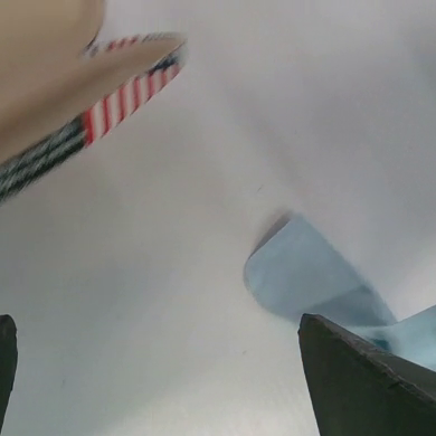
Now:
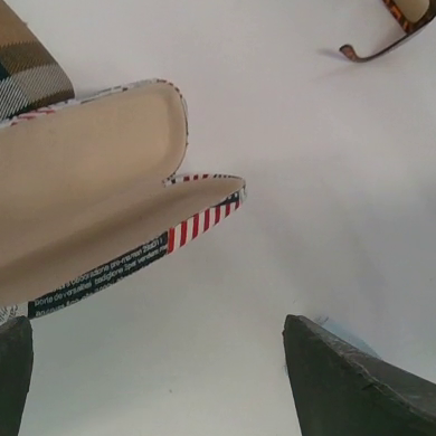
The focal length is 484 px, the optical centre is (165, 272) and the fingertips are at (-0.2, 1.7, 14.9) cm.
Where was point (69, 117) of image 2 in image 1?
out of view
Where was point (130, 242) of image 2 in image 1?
[34, 134]
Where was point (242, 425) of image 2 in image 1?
[207, 342]
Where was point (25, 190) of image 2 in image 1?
out of view
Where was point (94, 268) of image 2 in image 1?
out of view
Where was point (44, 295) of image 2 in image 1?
out of view
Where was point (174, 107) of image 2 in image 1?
out of view
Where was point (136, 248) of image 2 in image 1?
[42, 141]
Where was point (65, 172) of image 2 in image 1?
out of view
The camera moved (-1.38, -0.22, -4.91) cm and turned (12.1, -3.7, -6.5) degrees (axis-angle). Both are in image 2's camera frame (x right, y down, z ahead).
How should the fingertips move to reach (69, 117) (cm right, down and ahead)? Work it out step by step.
Match in image 1: out of view, so can't triangulate
Depth ≈ 23.9 cm
Right of the camera = (x − centre x) × depth ÷ focal length = (69 − 165) × 23.9 ÷ 484 = -4.7 cm
Down from the camera = (y − centre y) × depth ÷ focal length = (117 − 272) × 23.9 ÷ 484 = -7.7 cm
From the fingertips = (right, down, depth) − fingertips = (-4.7, -7.7, 23.9) − (-0.2, 1.7, 14.9) = (-4.5, -9.4, 9.0) cm
Between the fingers? no
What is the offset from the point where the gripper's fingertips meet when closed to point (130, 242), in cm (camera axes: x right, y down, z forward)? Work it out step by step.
Match in image 1: (34, 134)
Lens distortion: small
Without the rotation = (34, 134) rotated by (-12.1, 3.7, 6.5) degrees = (81, 229)
Parallax in x = 81 − 130 = -49 px
Pixels from centre = 81 − 165 = -84 px
Depth = (focal length × move right − pixels from centre × move ahead) ÷ parallax = (484 × (-1.38) − (-84) × (-4.91)) ÷ (-49) = (-667.92 − 412.44) ÷ (-49) = -1080.36 ÷ (-49) = 22.0 cm
Right of the camera = (x − centre x) × depth ÷ focal length = (130 − 165) × 22.0 ÷ 484 = -1.6 cm
Down from the camera = (y − centre y) × depth ÷ focal length = (242 − 272) × 22.0 ÷ 484 = -1.4 cm
From the fingertips = (right, down, depth) − fingertips = (-1.6, -1.4, 22.0) − (-0.2, 1.7, 14.9) = (-1.4, -3.1, 7.1) cm
Between the fingers? no
